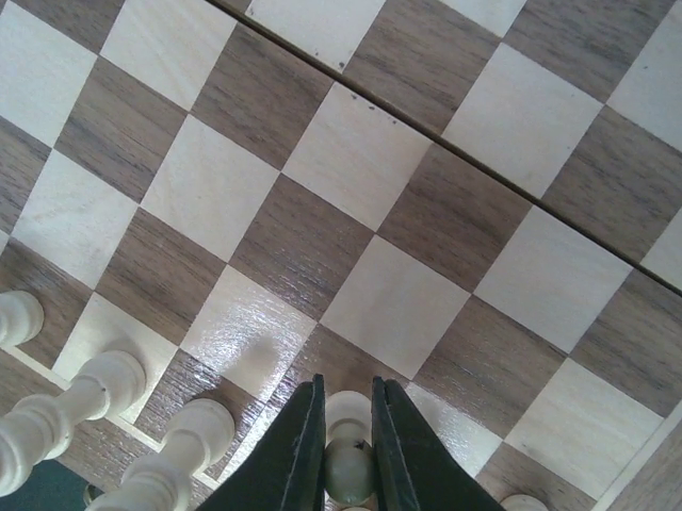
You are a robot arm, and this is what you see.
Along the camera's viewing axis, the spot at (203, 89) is 4.5 inches out.
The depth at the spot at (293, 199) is 4.5 inches.
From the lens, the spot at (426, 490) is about 2.0 inches away.
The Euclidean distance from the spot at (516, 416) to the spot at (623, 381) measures 1.2 inches.
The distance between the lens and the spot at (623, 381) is 4.3 inches.
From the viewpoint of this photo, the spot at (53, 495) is 6.2 inches away.
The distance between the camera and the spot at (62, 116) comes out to 4.6 inches.
